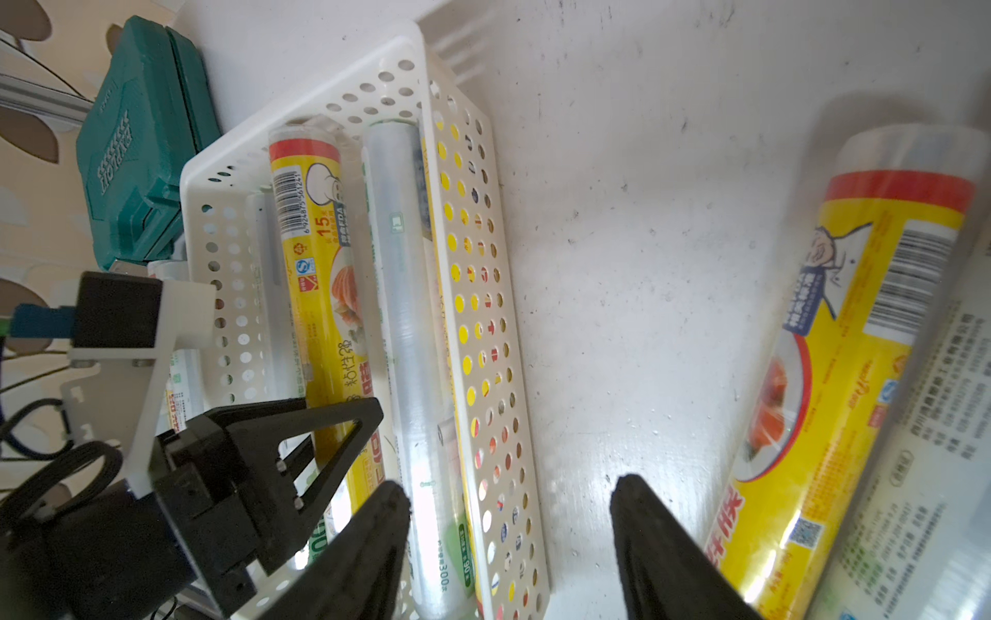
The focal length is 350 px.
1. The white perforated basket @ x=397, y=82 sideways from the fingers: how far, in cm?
6.0 cm left
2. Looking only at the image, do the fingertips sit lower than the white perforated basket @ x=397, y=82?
yes
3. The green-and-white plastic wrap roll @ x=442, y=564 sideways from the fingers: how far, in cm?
3.8 cm left
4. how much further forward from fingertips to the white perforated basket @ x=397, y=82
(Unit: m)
0.167 m
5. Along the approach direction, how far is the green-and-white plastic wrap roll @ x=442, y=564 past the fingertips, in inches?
2.7 in
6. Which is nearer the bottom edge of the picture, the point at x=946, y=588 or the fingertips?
the point at x=946, y=588
